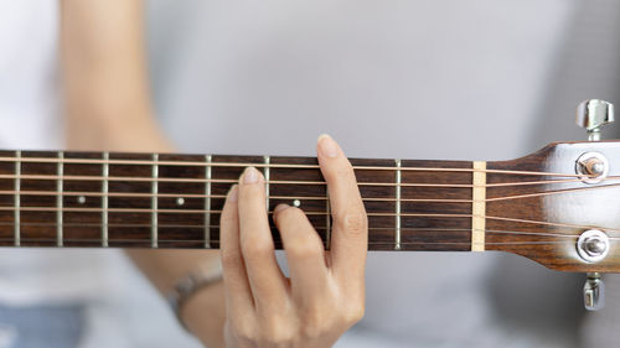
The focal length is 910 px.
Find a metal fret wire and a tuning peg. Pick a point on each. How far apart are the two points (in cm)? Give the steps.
Metal fret wire: at (60, 201), depth ≈ 44.7 cm
Tuning peg: at (594, 117), depth ≈ 44.2 cm
Difference in the image plane ≈ 26.5 cm
Depth difference = 44.7 − 44.2 = 0.5 cm
Distance = √(difference in the image plane² + depth difference²) = √(26.5² + 0.5²) = 26.5 cm
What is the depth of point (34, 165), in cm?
44.5
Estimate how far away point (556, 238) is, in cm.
44.7
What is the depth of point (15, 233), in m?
0.447
